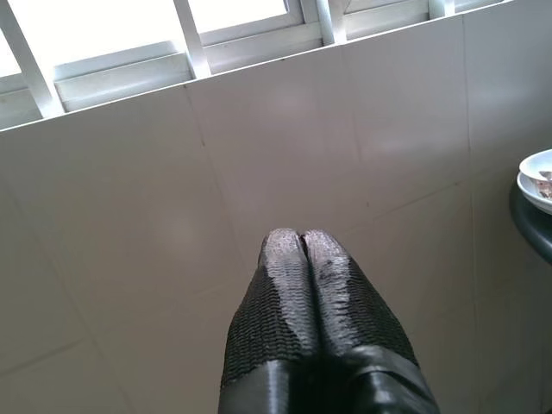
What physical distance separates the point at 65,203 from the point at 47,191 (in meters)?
0.02

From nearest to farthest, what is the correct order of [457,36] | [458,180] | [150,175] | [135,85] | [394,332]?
[394,332] → [150,175] → [135,85] → [457,36] → [458,180]

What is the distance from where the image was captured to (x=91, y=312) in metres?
0.38

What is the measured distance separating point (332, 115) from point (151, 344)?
35.4 cm

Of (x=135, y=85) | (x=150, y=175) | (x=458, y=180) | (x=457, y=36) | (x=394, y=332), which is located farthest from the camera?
(x=458, y=180)

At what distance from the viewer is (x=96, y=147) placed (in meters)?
0.34

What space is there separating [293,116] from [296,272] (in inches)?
14.06

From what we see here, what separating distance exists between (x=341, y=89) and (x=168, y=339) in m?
0.37

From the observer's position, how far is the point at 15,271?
342 millimetres

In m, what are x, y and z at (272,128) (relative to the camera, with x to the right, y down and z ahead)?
(-0.008, -0.087, 0.402)

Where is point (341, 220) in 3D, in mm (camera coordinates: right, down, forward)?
(81, 20, 470)

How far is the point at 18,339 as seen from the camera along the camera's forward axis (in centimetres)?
36.3

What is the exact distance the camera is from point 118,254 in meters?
0.37

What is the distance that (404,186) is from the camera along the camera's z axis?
0.50 meters

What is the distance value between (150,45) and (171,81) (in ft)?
0.15

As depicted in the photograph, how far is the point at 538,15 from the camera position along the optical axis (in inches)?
20.03

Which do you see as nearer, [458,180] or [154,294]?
[154,294]

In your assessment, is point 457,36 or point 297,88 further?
point 457,36

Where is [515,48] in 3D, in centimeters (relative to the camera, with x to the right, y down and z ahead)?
(34.1, -22.7, 50.9)

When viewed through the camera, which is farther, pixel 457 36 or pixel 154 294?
pixel 457 36

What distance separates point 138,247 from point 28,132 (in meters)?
0.15

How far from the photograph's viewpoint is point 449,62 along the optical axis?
0.47m

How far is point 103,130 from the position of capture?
0.34m
